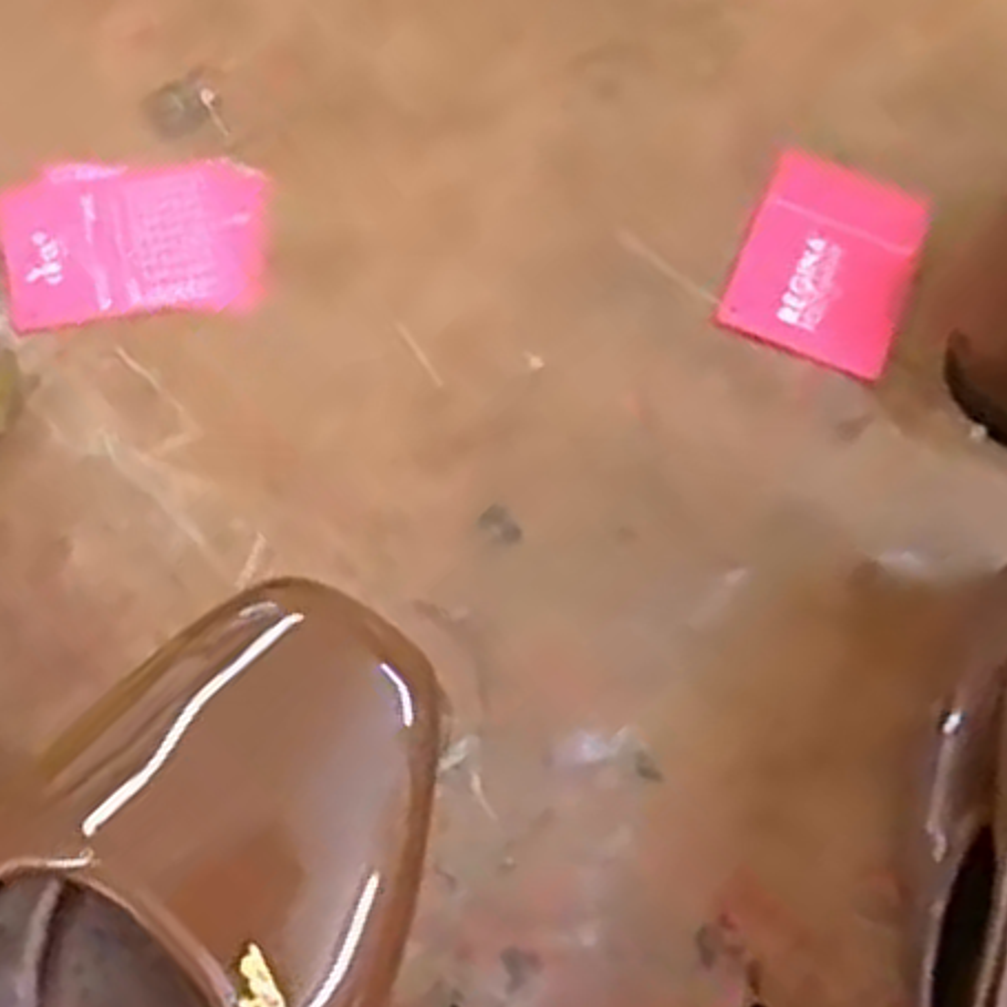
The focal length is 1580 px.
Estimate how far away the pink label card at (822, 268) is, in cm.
50.6
